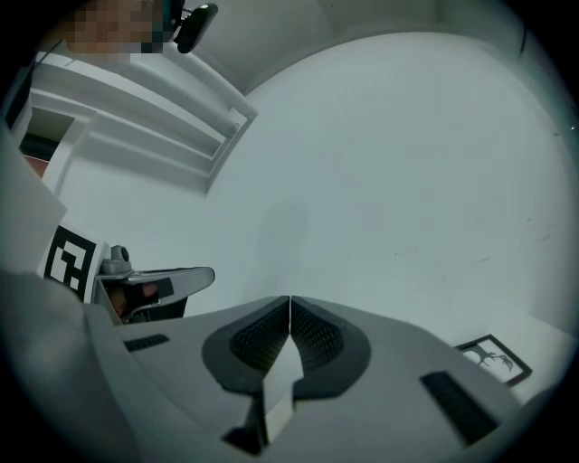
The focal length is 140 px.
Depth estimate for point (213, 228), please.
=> 0.758 metres
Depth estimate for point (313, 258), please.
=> 0.421 metres
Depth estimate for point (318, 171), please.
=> 0.455 metres
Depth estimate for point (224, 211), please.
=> 0.716 metres
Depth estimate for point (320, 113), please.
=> 0.484 metres
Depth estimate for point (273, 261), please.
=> 0.496 metres
